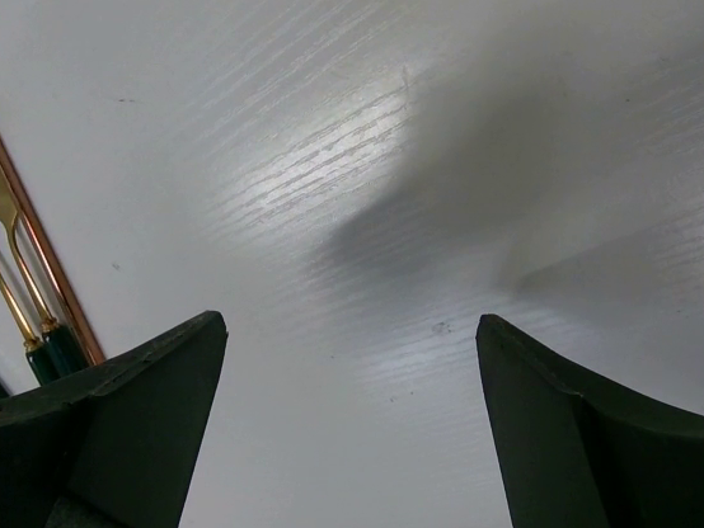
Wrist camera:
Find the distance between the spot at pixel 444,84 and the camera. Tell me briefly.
Estimated at 14.0 cm.
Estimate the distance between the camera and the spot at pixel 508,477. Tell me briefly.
About 11.6 cm.
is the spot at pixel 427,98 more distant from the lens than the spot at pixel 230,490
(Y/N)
N
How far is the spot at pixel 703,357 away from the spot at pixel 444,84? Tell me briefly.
11.1 cm or so.
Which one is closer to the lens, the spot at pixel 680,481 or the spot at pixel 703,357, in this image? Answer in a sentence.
The spot at pixel 680,481 is nearer.
